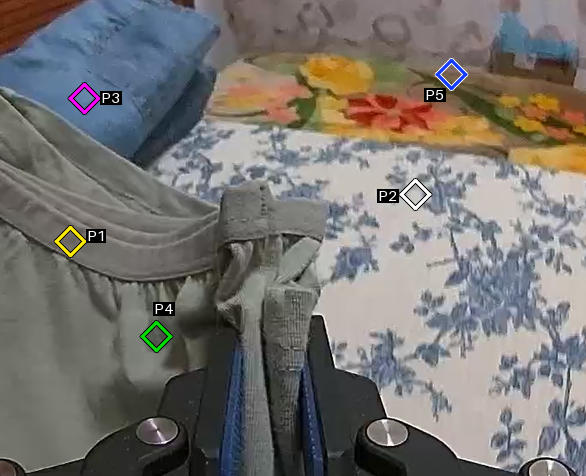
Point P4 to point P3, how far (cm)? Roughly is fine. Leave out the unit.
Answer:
29
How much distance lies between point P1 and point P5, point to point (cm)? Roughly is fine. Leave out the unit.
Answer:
135
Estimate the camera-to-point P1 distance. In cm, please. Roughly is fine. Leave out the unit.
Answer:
16
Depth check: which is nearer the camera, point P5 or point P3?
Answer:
point P3
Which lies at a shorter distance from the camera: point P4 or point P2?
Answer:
point P4
